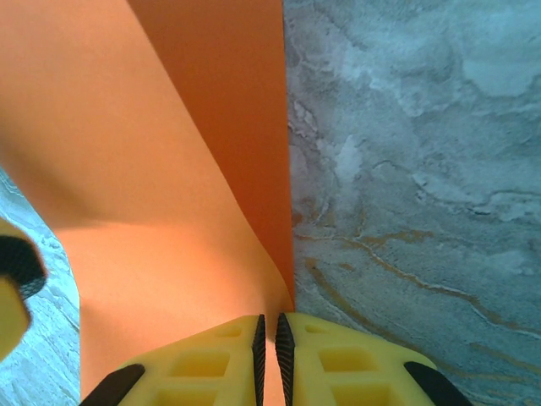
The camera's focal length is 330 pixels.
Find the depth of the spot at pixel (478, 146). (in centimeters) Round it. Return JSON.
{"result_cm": 6}
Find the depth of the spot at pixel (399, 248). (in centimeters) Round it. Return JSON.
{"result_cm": 7}
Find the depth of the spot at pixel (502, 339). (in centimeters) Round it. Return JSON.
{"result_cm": 7}
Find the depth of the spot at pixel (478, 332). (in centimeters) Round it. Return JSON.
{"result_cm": 7}
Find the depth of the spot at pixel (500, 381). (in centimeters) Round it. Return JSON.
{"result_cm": 7}
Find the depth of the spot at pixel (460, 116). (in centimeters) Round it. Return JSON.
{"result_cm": 6}
